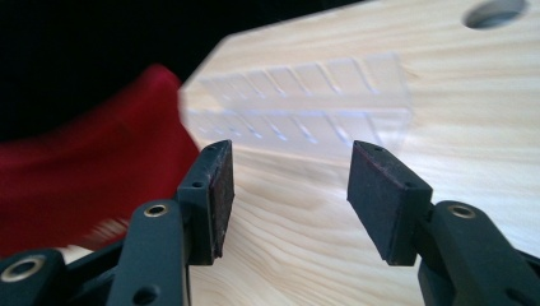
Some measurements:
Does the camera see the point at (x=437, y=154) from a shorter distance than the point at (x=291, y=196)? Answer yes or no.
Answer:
Yes
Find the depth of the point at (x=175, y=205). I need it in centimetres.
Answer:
7.3
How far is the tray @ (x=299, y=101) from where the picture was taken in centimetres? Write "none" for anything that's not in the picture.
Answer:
34.3
